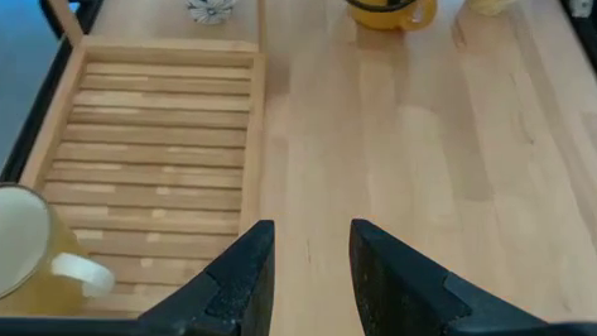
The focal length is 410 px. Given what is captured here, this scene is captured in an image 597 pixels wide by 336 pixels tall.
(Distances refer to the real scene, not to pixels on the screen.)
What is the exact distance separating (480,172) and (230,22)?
0.400m

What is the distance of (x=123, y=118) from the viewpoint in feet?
1.612

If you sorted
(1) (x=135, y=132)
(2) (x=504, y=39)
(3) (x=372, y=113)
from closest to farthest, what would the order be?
(1) (x=135, y=132) < (3) (x=372, y=113) < (2) (x=504, y=39)

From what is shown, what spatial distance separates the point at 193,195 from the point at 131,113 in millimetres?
144

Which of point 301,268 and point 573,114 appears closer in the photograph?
point 301,268

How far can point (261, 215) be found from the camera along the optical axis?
17.50 inches

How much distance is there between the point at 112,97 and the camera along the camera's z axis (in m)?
0.507

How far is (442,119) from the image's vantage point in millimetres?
533

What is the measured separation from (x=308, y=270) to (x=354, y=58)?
0.311 metres

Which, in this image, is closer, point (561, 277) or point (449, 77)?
point (561, 277)

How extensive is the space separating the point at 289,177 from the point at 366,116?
13.5 centimetres

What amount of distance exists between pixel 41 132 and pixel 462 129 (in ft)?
1.682

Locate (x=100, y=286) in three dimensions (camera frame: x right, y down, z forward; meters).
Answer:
(-0.155, 0.092, 0.310)

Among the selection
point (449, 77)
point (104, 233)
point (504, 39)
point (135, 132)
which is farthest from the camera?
point (504, 39)

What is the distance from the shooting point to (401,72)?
572mm

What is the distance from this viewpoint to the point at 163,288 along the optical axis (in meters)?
0.392

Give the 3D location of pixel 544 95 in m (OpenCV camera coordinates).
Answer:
(0.332, -0.098, 0.569)

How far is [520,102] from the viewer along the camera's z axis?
558mm

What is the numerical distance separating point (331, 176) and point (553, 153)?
0.280 m

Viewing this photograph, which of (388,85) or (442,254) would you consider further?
(388,85)

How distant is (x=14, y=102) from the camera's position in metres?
1.604

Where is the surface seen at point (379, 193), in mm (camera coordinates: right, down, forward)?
(90, 29, 470)

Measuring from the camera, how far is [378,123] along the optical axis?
1.712 ft
